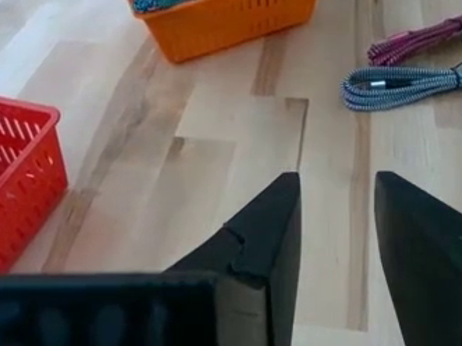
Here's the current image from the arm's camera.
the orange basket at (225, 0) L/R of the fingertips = left
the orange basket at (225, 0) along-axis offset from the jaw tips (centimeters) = 24
